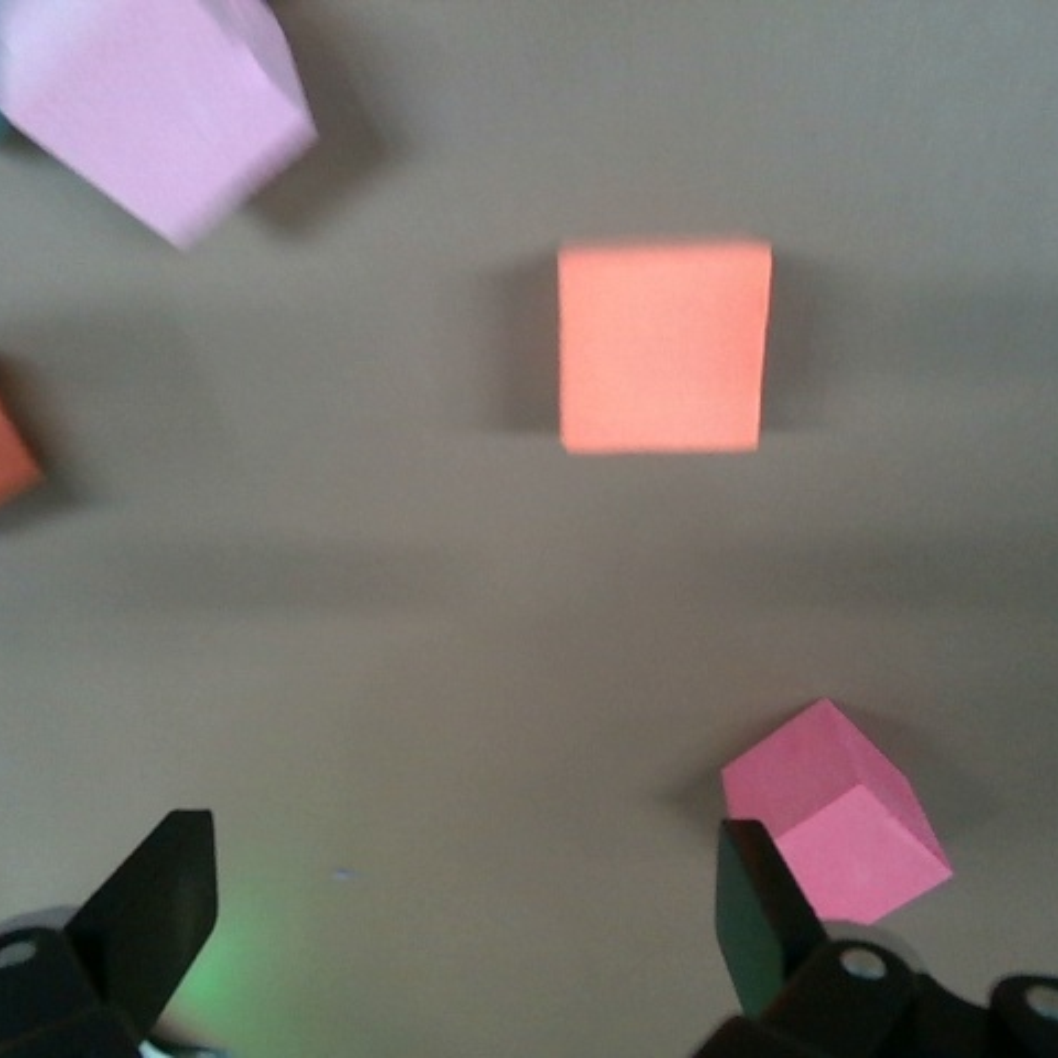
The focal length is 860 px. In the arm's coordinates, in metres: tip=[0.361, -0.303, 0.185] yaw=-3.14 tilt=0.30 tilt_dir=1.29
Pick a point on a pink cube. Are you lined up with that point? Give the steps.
Pink cube: pixel (173, 104)
Spot straight below the gripper: (536, 512)
Error right in the image ≈ -0.098 m
Error up in the image ≈ 0.145 m
Image right, in the arm's axes = (cos(yaw), sin(yaw)) = (cos(-3.14), sin(-3.14)) = (-1.000, -0.002)
Image up, in the arm's axes = (-sin(yaw), cos(yaw)) = (0.002, -1.000)
Move = error right × image right + error up × image up = -0.098 × (-1.000, -0.002) + 0.145 × (0.002, -1.000) = (0.098, -0.145) m
Goal = tip + move = (0.361, -0.303) + (0.098, -0.145) = (0.459, -0.448) m
Length of the move = √(0.098² + (-0.145)²) = 0.175 m
Lined up (within 0.02 m)? 0.175 ≥ 0.02, so no
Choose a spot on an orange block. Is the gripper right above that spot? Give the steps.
Orange block: pixel (662, 320)
Spot straight below the gripper: (536, 512)
Error right in the image ≈ 0.042 m
Error up in the image ≈ 0.084 m
Image right, in the arm's axes = (cos(yaw), sin(yaw)) = (cos(-3.14), sin(-3.14)) = (-1.000, -0.002)
Image up, in the arm's axes = (-sin(yaw), cos(yaw)) = (0.002, -1.000)
Move = error right × image right + error up × image up = 0.042 × (-1.000, -0.002) + 0.084 × (0.002, -1.000) = (-0.042, -0.084) m
Goal = tip + move = (0.361, -0.303) + (-0.042, -0.084) = (0.319, -0.387) m
Length of the move = √((-0.042)² + (-0.084)²) = 0.094 m
Lined up (within 0.02 m)? 0.094 ≥ 0.02, so no
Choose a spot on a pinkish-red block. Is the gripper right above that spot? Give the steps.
Pinkish-red block: pixel (845, 816)
Spot straight below the gripper: (536, 512)
Error right in the image ≈ 0.119 m
Error up in the image ≈ -0.098 m
Image right, in the arm's axes = (cos(yaw), sin(yaw)) = (cos(-3.14), sin(-3.14)) = (-1.000, -0.002)
Image up, in the arm's axes = (-sin(yaw), cos(yaw)) = (0.002, -1.000)
Move = error right × image right + error up × image up = 0.119 × (-1.000, -0.002) + (-0.098) × (0.002, -1.000) = (-0.119, 0.098) m
Goal = tip + move = (0.361, -0.303) + (-0.119, 0.098) = (0.242, -0.205) m
Length of the move = √((-0.119)² + 0.098²) = 0.154 m
Lined up (within 0.02 m)? 0.154 ≥ 0.02, so no
